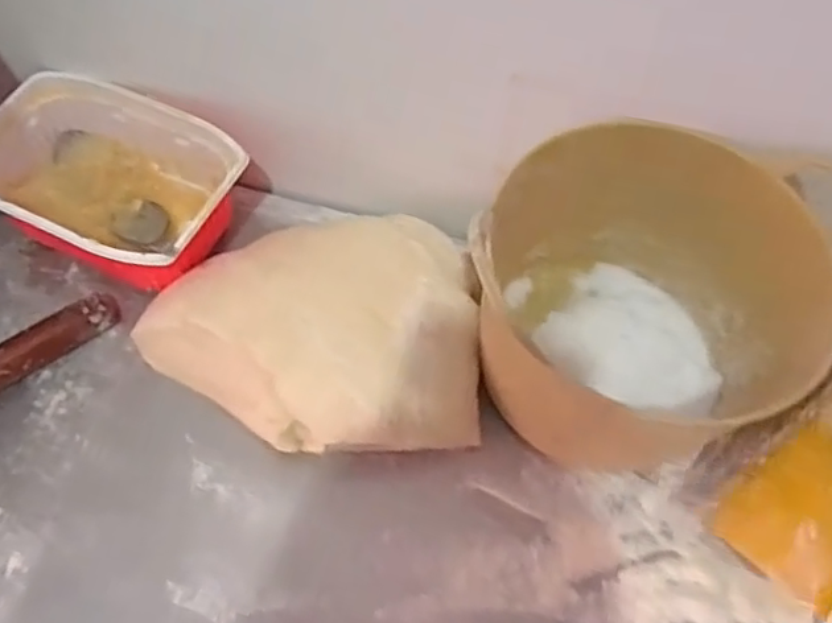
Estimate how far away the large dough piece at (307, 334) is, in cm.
54.0
